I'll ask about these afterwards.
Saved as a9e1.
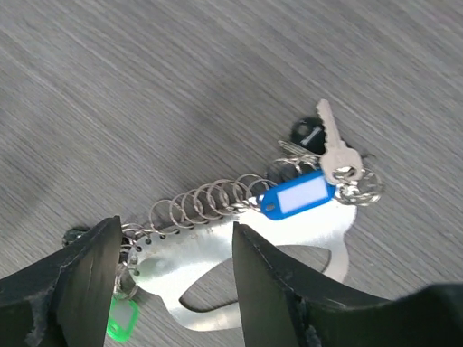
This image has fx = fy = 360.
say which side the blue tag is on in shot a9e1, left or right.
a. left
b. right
b
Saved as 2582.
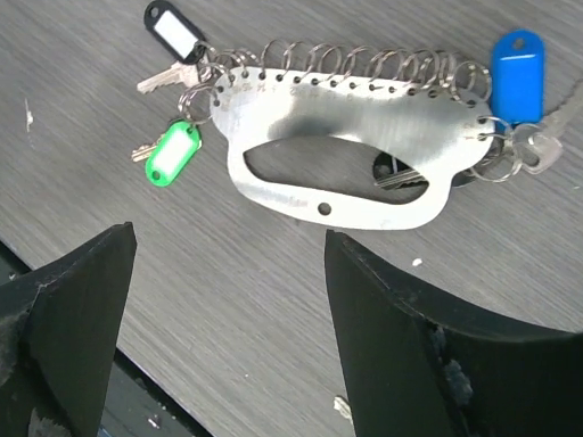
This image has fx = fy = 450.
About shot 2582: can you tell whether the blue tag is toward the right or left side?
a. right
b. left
a
